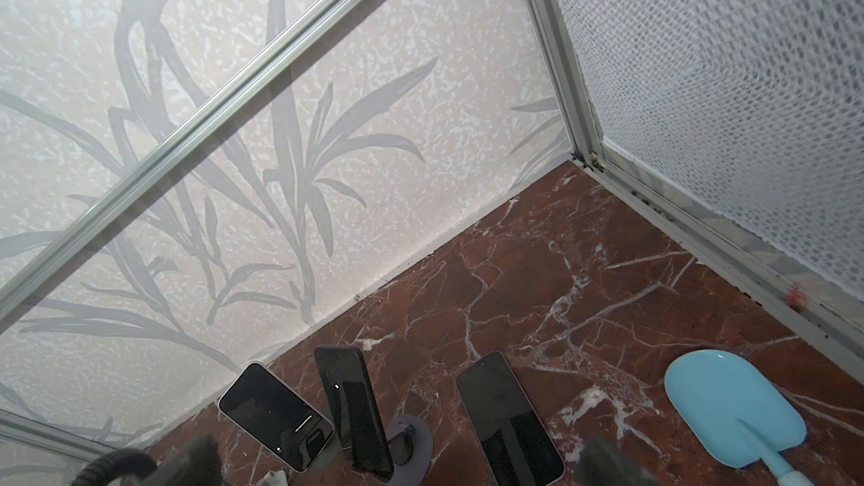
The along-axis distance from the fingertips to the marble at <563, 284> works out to thirty-four centimetres.
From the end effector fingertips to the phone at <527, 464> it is thirty-five centimetres.
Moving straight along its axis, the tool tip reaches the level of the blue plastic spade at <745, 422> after fourteen centimetres.
